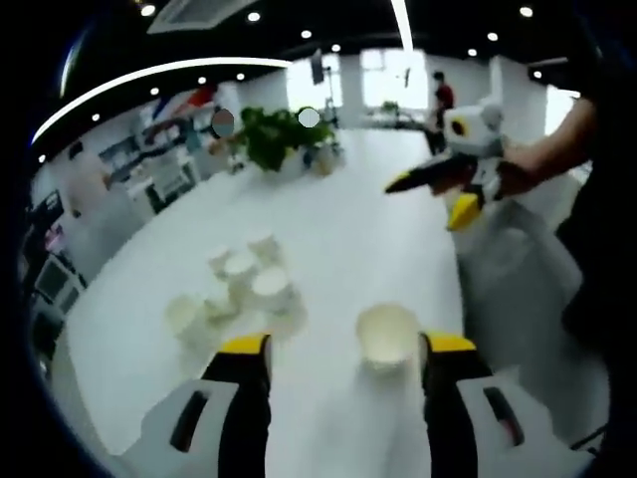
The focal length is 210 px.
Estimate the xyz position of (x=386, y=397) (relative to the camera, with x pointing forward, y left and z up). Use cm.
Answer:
(20.3, -5.5, -18.4)

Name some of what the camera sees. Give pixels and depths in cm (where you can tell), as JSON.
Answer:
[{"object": "potted plant", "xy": [279, 139], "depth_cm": 63.9}, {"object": "lone white paper cup", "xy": [388, 336], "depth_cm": 19.2}, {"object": "dark sleeve", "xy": [597, 198]}]

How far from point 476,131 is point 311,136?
618 millimetres

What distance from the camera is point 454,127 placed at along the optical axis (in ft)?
0.723

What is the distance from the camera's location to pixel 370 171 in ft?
2.567

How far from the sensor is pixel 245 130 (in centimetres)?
61.1

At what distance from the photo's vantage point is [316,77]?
1677mm

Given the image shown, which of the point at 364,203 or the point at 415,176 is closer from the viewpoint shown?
the point at 415,176

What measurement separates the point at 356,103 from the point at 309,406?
539.7cm

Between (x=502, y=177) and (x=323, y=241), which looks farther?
(x=323, y=241)

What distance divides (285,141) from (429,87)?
4827 millimetres

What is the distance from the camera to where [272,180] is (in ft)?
2.689

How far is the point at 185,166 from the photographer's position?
2115 mm

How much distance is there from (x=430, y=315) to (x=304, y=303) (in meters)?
0.201

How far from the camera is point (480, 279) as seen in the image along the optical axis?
296 millimetres

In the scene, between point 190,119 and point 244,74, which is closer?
point 190,119

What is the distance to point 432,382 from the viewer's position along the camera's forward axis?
6.7 cm

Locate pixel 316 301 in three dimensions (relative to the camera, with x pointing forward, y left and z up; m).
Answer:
(0.334, 0.040, -0.091)
